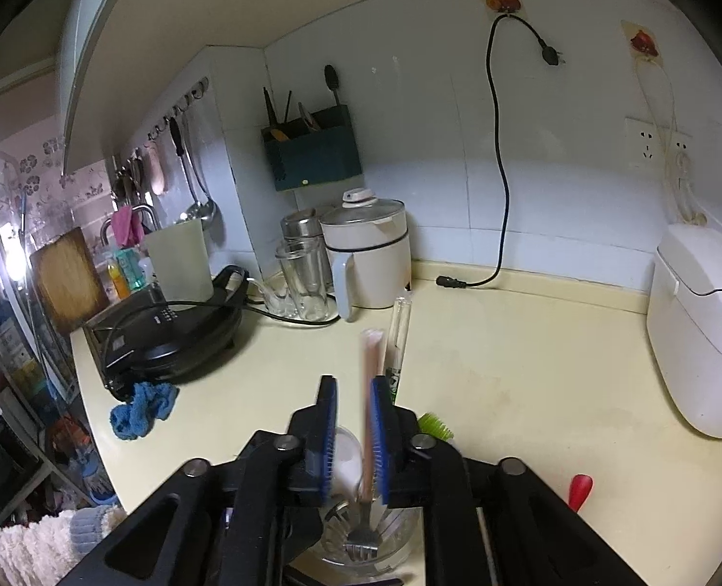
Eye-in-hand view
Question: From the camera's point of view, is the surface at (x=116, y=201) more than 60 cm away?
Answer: yes

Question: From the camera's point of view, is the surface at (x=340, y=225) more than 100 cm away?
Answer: no

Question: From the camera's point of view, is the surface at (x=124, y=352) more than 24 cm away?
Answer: yes

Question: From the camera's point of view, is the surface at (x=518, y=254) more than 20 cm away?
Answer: yes

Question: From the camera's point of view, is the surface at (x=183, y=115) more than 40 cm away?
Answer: yes

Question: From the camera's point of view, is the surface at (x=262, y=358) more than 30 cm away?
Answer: yes

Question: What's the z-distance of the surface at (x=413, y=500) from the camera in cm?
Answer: 6.3 cm from the camera.

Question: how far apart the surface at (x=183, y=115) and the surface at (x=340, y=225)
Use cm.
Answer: Approximately 56.6 cm.

